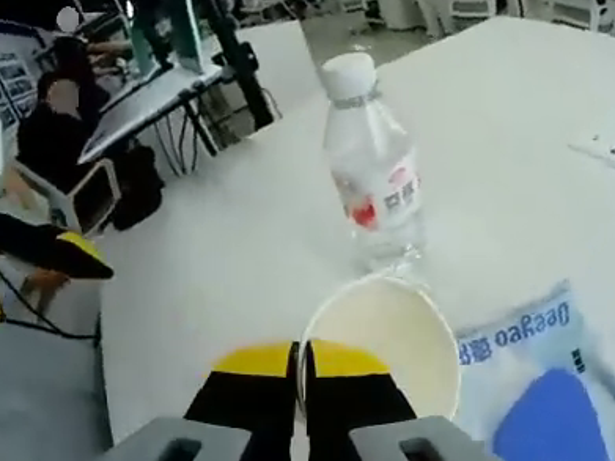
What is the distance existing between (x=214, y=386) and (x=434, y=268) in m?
0.23

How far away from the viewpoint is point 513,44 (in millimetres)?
550

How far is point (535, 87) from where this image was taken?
40.6 cm

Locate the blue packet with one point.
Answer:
[548,416]

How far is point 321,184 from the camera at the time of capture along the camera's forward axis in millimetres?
404

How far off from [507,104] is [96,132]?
704 millimetres

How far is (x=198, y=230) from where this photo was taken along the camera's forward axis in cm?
41.9

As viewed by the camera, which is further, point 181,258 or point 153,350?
point 181,258

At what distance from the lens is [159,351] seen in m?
0.29

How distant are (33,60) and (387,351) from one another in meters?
5.14

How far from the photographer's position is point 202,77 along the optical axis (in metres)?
0.43

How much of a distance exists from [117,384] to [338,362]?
0.29m

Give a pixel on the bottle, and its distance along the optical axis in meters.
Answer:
(371, 180), 0.202 meters

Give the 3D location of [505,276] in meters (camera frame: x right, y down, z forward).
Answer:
(0.159, 0.041, 0.233)

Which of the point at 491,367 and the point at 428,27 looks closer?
the point at 491,367

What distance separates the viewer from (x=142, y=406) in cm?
24.6

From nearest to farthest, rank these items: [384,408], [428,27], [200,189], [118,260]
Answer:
1. [384,408]
2. [118,260]
3. [200,189]
4. [428,27]

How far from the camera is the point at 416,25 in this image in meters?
3.35

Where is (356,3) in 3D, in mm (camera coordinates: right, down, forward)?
(711, -3134, 3827)

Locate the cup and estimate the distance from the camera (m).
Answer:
[379, 342], 0.125 m
